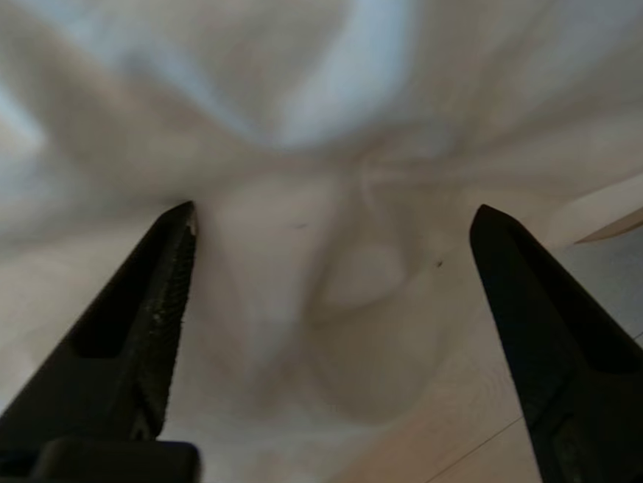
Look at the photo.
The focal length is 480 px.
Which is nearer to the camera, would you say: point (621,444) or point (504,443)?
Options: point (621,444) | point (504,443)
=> point (621,444)
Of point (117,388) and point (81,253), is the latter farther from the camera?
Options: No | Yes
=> Yes
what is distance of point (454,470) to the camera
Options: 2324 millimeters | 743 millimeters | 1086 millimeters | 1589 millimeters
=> 743 millimeters
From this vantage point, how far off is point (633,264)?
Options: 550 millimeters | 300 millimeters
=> 550 millimeters
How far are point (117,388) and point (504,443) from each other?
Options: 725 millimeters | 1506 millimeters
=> 725 millimeters
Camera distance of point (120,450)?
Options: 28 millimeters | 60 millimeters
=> 60 millimeters
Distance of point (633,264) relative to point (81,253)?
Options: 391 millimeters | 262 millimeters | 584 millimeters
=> 584 millimeters
